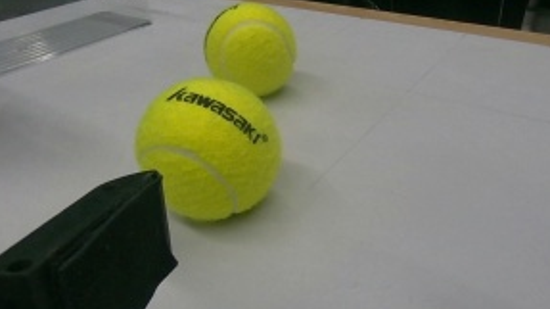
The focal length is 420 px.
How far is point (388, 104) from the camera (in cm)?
30.2
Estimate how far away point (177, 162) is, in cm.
17.0
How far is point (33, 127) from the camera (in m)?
0.287
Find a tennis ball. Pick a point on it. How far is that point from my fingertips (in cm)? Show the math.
Where the fingertips would meet: pixel (369, 196), depth ≈ 11.2 cm
Tennis ball: pixel (209, 139), depth ≈ 17.0 cm
Forward = object depth - fingertip depth = 17.0 - 11.2 = 5.8 cm
Right of the fingertips ≈ -6.0 cm
Down from the fingertips ≈ -2.0 cm
Total distance = √(forward² + right² + down²) = √(5.8² + (-6.0)² + (-2.0)²) = 8.6 cm
